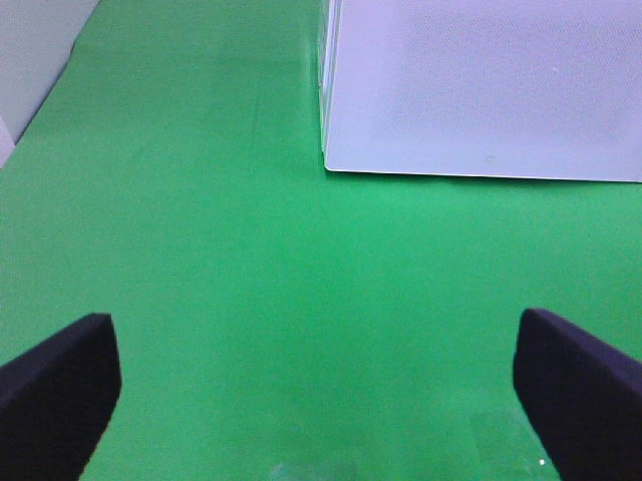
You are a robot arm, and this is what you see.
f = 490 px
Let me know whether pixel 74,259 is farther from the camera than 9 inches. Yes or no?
Yes
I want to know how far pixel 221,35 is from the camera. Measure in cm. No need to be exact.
75 centimetres
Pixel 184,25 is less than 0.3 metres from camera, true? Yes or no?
No
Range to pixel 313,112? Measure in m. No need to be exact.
0.63 metres
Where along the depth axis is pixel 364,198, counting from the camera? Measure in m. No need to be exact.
0.53 metres
